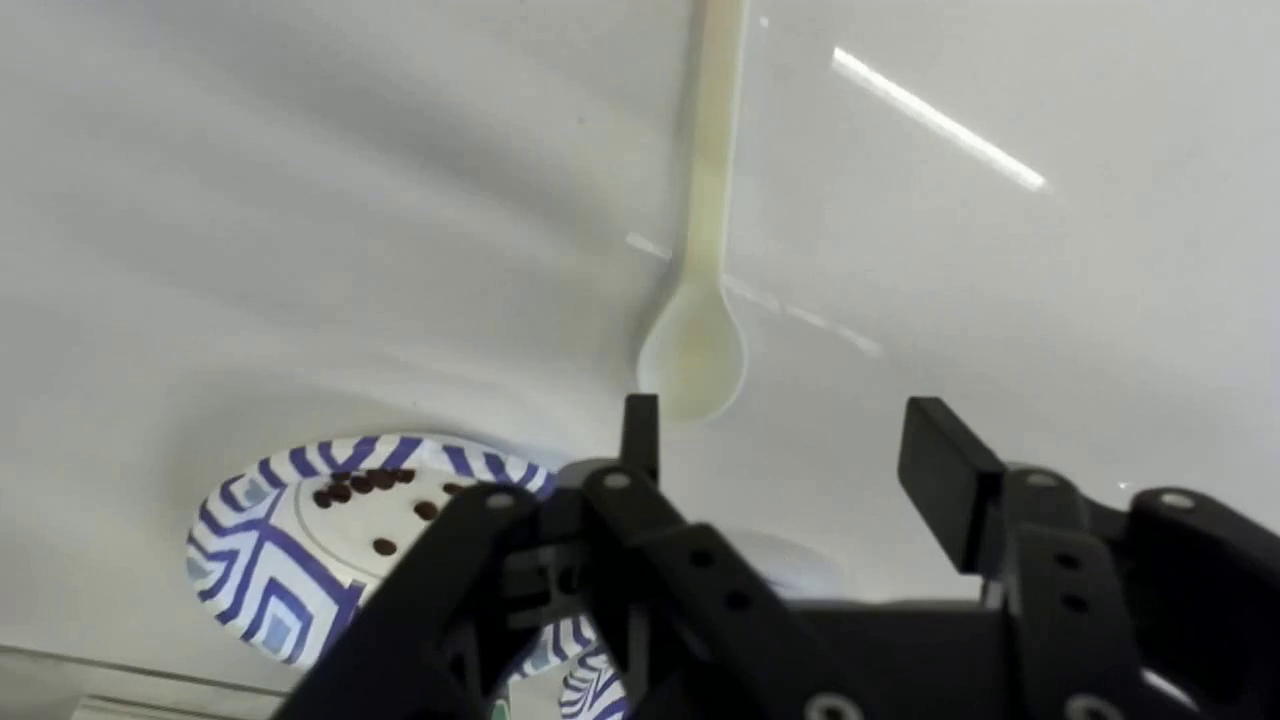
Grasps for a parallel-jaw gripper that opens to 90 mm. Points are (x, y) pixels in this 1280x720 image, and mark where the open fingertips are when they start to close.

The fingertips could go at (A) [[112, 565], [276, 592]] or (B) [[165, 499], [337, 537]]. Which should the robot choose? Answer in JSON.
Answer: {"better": "B", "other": "finger_hits_object"}

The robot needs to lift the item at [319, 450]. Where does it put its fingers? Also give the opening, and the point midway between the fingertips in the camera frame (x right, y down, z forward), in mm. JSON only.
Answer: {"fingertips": [[202, 426], [324, 480]], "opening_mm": 42, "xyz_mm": [-130, 32, 251]}

